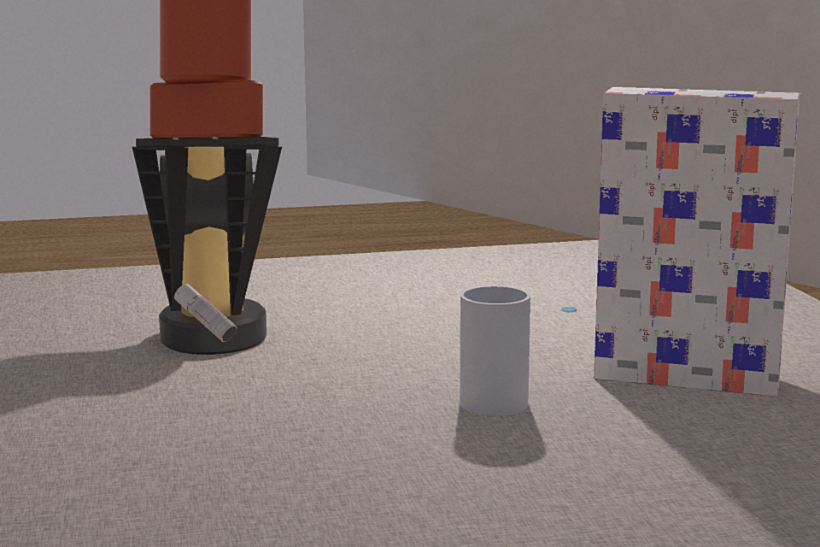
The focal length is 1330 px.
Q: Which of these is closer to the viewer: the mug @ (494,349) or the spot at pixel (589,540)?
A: The spot at pixel (589,540) sits closer.
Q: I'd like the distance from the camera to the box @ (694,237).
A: Its depth is about 4.2 ft.
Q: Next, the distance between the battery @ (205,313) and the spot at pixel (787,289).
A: 3.3 ft or so.
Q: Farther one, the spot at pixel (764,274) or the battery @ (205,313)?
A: It's the spot at pixel (764,274).
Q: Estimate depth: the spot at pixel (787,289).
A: Around 5.6 ft.
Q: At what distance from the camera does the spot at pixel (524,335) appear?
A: Its depth is about 4.1 ft.
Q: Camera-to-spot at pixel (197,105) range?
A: I'd estimate 3.0 ft.
